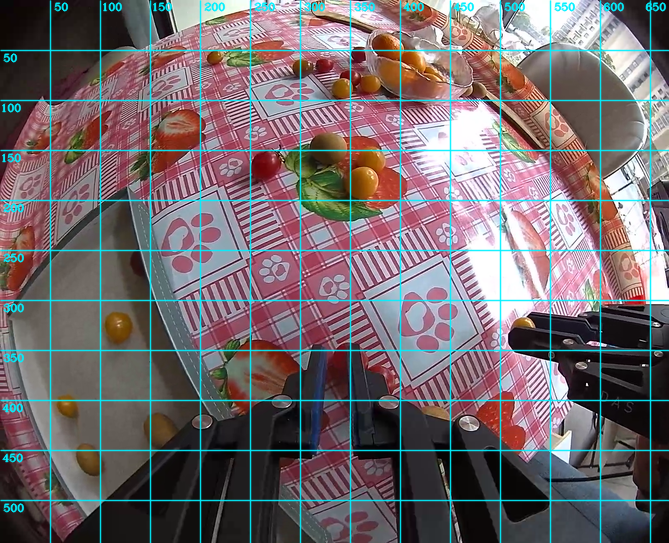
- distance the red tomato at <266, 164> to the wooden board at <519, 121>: 0.346 meters
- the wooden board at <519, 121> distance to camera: 0.239 meters
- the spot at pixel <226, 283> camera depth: 0.157 meters
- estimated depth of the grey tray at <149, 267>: 0.123 meters
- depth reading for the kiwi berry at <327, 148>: 0.168 meters
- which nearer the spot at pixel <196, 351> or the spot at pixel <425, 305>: the spot at pixel <196, 351>
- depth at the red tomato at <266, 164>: 0.162 meters
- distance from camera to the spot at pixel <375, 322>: 0.164 meters
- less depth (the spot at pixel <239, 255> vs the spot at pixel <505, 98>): the spot at pixel <239, 255>
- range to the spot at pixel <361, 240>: 0.175 meters
